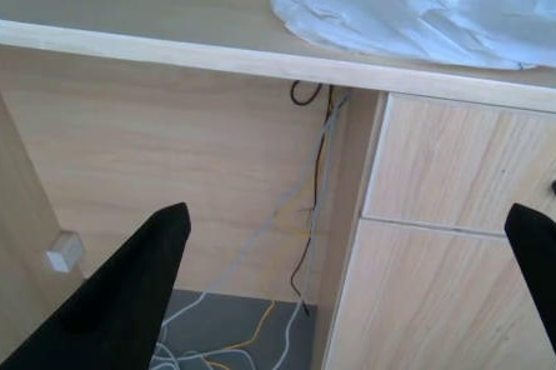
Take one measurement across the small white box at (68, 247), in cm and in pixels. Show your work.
Real size ≈ 10.5 cm
Opposite edges: (52, 268), (78, 236)
Apparent size = √((78 − 52)² + (268 − 236)²) = 41 px
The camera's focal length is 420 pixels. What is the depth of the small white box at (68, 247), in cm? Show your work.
Distance = focal length × real size / apparent size = 420 × 10.5 / 41 = 107.6 cm
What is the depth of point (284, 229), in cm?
108.3
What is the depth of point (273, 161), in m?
0.957
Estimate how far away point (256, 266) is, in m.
1.191
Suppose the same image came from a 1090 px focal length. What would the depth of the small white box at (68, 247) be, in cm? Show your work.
Distance = focal length × real size / apparent size = 1090 × 10.5 / 41 = 279.1 cm
